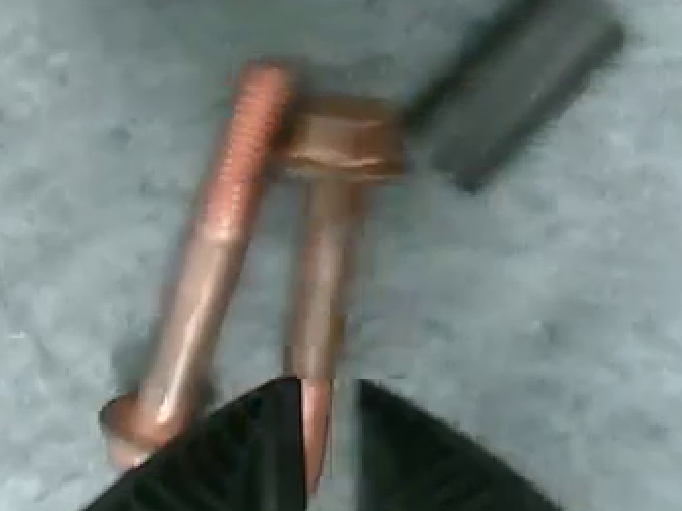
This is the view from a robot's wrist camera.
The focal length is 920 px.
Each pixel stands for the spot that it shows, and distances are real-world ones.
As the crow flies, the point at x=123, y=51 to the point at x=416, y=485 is nine centimetres.
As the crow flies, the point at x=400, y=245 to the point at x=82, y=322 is six centimetres.
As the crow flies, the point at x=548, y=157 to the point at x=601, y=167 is one centimetre.
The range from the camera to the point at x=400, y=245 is sixteen centimetres.
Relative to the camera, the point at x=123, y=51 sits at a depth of fifteen centimetres.
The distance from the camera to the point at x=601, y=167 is sixteen centimetres.
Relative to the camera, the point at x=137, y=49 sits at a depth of fifteen centimetres.
